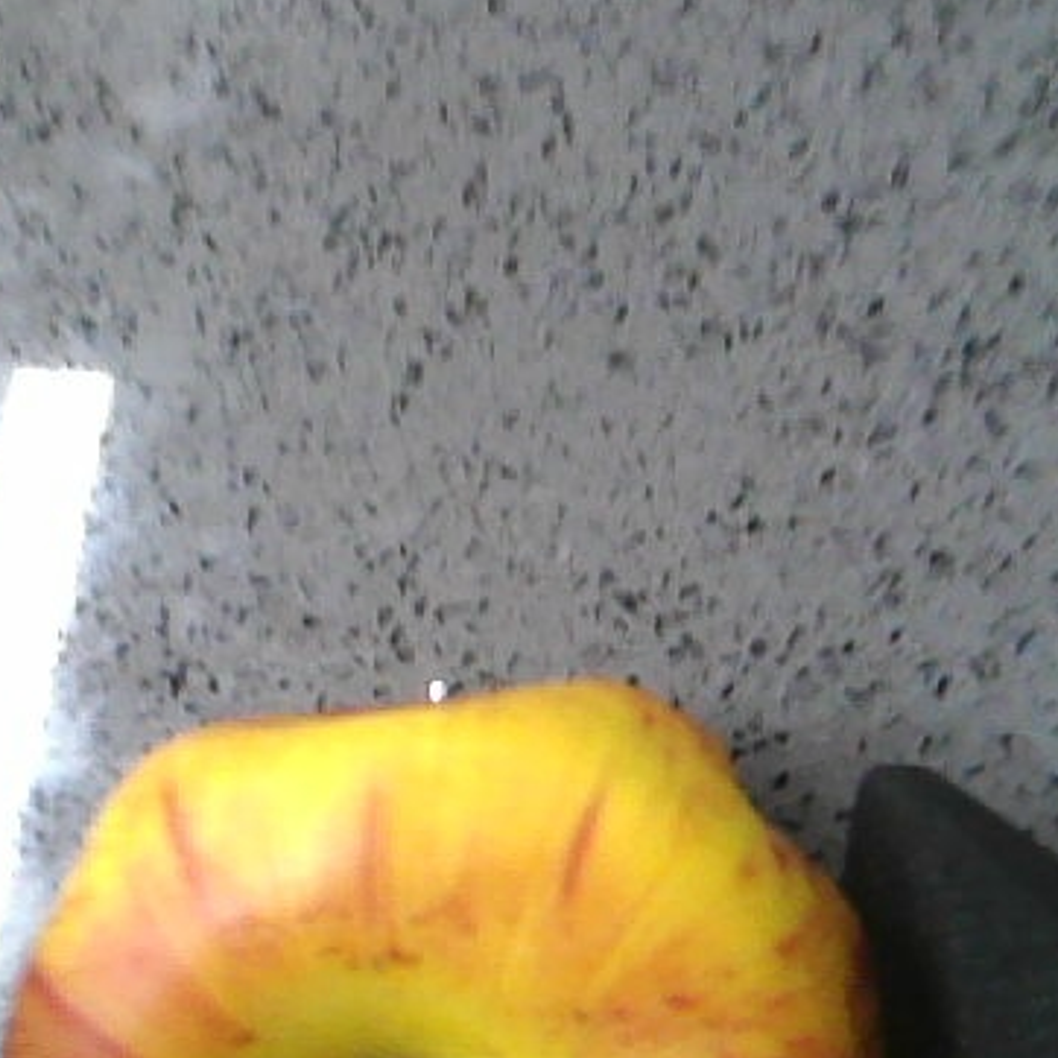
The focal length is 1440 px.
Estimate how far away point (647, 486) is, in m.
0.164
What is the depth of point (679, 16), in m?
0.181
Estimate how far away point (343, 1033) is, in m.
0.093
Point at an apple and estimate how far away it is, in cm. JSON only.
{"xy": [477, 974], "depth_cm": 9.1}
